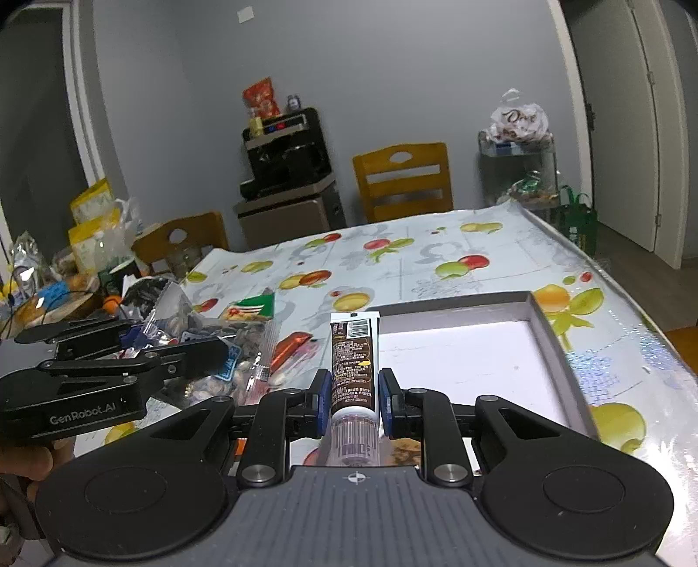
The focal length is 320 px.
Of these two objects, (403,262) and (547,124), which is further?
(547,124)

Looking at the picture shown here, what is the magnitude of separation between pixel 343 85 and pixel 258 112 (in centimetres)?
44.3

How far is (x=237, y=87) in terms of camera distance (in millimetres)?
1376

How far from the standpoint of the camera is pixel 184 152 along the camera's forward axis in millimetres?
1416

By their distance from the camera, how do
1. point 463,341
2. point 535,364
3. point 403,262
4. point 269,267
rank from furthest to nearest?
point 269,267
point 403,262
point 463,341
point 535,364

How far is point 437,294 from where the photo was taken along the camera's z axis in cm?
43.8

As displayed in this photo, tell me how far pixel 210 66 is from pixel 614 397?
2.038 meters

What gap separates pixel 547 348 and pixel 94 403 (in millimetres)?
340

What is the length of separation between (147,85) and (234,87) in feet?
1.582

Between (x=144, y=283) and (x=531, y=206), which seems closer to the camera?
(x=144, y=283)

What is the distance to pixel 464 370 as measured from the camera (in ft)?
0.975

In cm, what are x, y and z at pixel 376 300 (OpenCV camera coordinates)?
(3.1, 0.1, 46.6)

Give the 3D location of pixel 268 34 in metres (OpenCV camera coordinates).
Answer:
(-0.442, -1.354, 1.211)

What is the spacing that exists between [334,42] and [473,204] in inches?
42.18

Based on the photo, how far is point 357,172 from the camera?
54.39 inches

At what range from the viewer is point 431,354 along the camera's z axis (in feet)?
1.085

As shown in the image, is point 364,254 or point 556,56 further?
point 556,56

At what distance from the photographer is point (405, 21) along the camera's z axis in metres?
1.094

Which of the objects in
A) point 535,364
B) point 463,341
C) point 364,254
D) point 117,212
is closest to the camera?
point 535,364

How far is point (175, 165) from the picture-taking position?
53.42 inches

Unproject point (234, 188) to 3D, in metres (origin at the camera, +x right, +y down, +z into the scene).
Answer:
(-0.666, -0.612, 1.637)

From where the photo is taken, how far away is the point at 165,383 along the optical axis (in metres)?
0.149

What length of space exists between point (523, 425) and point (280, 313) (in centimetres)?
46.1
